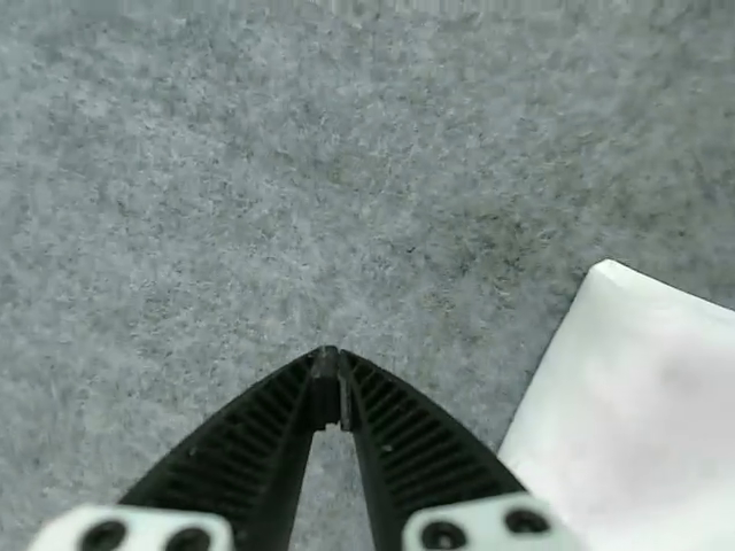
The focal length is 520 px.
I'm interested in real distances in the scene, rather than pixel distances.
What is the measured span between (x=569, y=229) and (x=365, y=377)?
9.0cm

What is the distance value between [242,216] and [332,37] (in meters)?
0.06

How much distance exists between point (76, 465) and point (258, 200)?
0.394 feet

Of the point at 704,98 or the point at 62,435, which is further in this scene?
the point at 62,435

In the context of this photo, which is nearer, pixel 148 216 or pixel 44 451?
pixel 148 216

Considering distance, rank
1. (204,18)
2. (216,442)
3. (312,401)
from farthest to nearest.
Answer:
(204,18), (312,401), (216,442)

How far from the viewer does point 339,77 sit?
15.6 cm

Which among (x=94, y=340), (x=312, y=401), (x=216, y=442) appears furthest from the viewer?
(x=94, y=340)

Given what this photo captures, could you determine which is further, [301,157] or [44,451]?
[44,451]

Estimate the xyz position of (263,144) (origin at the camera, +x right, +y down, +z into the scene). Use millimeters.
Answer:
(-28, -39, 161)

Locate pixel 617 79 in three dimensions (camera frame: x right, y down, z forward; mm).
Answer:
(78, -56, 156)

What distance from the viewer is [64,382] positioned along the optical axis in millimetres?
183

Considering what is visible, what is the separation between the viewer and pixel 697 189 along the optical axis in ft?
0.54

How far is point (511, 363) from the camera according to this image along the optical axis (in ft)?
0.59

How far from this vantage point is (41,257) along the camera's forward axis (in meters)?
0.17

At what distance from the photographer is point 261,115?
15.9 cm

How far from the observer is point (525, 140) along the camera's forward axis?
160mm

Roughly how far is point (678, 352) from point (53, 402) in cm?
21.2

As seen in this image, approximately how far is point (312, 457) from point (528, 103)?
0.457ft

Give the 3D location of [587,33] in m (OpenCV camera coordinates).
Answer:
(0.067, -0.069, 0.153)

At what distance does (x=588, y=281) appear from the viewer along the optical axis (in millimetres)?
171

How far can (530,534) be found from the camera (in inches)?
2.87

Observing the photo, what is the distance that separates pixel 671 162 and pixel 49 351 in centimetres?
21.2
